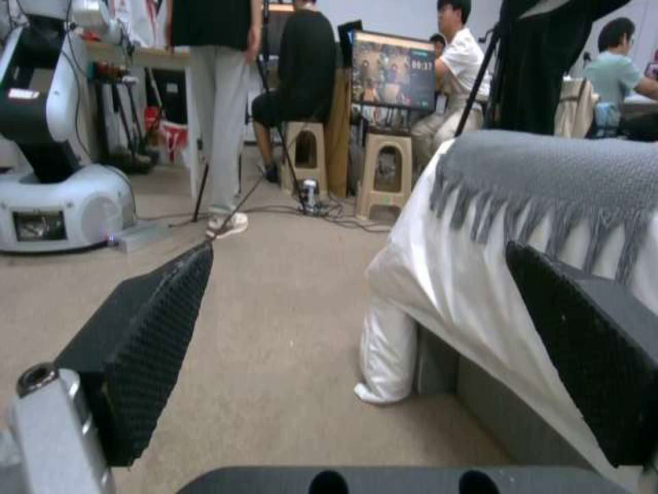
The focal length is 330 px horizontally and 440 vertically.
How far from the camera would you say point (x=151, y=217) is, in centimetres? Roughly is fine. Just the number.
184
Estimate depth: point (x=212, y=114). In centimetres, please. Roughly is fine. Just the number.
175
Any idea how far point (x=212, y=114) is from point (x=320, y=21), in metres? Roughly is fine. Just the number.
0.98
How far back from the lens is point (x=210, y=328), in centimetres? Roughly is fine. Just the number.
108
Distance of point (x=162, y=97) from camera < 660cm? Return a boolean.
True
